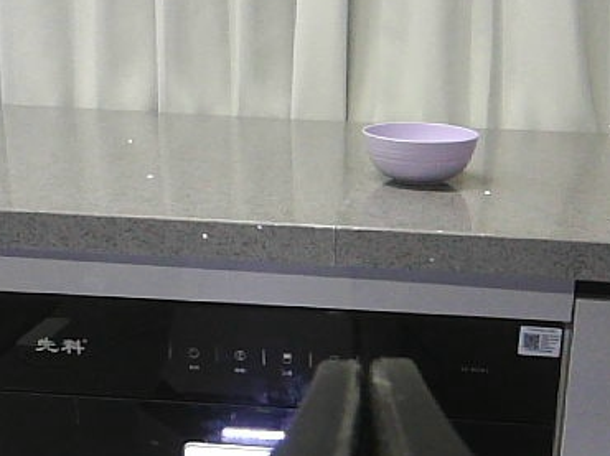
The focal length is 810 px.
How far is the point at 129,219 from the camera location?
789mm

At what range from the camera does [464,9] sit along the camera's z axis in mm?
1311

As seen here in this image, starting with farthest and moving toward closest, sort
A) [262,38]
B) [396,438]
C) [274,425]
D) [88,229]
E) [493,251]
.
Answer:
1. [262,38]
2. [274,425]
3. [88,229]
4. [493,251]
5. [396,438]

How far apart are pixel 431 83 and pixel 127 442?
76.3 centimetres

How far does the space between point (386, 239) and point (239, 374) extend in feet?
0.695

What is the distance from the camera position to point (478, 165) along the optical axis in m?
1.045

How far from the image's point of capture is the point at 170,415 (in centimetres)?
86.3

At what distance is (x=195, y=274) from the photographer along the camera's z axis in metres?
0.807

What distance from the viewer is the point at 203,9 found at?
1.376 m

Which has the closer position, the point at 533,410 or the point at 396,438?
the point at 396,438

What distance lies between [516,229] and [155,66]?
838 millimetres

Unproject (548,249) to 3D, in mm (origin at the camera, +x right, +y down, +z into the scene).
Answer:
(220, 20, 733)

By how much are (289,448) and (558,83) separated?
4.313ft

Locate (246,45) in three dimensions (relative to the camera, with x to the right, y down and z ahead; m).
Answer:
(-0.095, -0.301, 1.365)

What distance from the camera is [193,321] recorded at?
0.828 m

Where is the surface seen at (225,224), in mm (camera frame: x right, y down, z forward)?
(-74, -3, 775)

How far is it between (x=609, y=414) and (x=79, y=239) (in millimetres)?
534

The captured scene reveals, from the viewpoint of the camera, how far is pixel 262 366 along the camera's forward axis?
2.728 feet

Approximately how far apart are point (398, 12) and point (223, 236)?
0.697m

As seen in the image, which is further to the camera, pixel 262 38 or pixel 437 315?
pixel 262 38

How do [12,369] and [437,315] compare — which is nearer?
[437,315]

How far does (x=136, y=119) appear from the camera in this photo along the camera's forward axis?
1.341m

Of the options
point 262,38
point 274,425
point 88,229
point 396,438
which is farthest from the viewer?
point 262,38
